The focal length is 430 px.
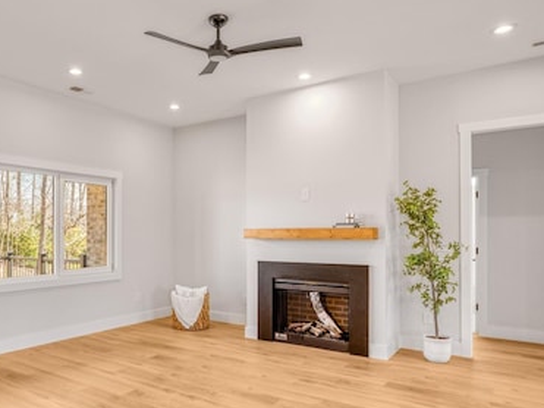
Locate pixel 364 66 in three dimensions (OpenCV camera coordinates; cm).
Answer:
(86, -132, 459)

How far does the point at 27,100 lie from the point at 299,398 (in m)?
4.12

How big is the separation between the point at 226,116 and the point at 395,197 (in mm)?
2593

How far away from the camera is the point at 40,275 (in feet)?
15.1

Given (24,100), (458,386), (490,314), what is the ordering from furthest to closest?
(490,314) > (24,100) > (458,386)

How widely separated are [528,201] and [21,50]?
222 inches

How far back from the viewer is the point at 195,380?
3.50m

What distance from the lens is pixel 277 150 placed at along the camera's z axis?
16.9 feet

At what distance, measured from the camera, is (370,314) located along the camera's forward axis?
4.53 metres

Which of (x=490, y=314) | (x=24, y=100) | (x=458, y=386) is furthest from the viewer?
(x=490, y=314)

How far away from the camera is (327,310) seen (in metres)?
4.95

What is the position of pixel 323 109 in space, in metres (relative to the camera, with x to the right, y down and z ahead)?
(0.51, -1.00, 4.96)

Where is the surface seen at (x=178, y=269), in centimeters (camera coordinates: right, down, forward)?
(-147, 102, 650)

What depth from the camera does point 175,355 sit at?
4.22 meters

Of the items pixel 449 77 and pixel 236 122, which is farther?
pixel 236 122

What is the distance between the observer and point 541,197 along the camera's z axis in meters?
5.50

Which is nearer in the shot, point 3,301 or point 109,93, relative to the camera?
point 3,301

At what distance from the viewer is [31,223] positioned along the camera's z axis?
4627 millimetres

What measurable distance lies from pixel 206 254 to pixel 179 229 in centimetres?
63

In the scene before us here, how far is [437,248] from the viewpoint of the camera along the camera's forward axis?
480 centimetres

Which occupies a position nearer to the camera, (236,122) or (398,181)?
(398,181)

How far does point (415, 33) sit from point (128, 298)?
14.6ft

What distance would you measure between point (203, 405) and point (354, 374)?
1502 mm
